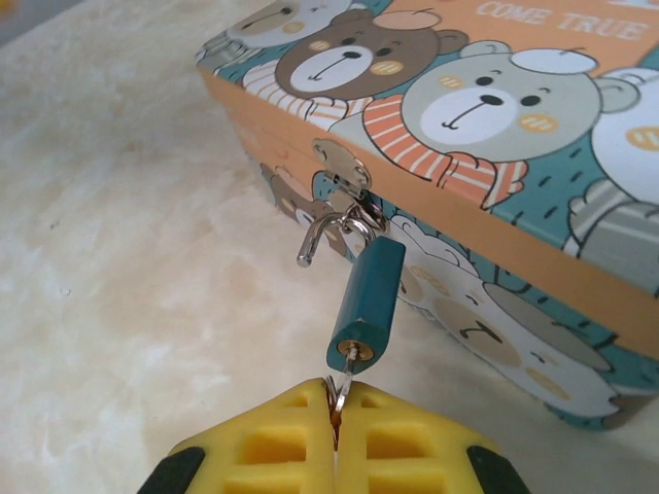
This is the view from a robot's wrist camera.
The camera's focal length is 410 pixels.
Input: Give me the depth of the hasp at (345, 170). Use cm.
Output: 10.8 centimeters
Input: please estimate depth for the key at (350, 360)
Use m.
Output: 0.084 meters
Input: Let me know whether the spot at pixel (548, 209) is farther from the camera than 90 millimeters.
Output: Nope
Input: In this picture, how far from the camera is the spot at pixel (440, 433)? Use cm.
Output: 6.8 centimeters
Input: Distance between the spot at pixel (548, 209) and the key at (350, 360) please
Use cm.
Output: 4.8 centimeters
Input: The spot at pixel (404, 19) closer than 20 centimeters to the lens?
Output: Yep
